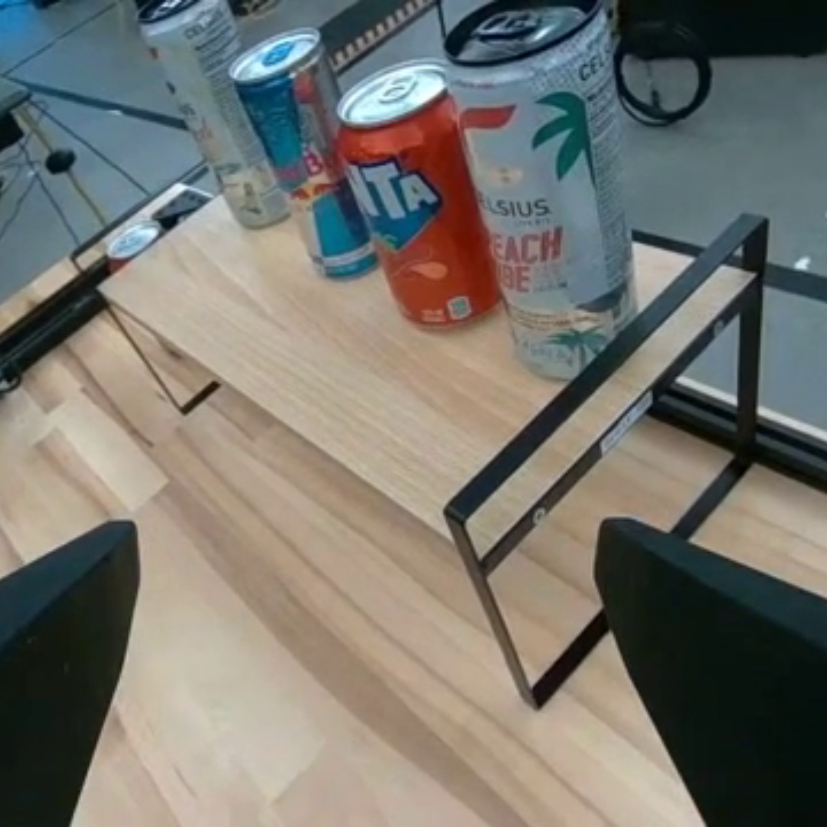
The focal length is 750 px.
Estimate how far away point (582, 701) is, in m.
0.39
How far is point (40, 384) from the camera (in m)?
0.80
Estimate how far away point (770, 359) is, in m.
1.49
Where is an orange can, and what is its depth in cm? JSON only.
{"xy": [400, 150], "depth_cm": 32.4}
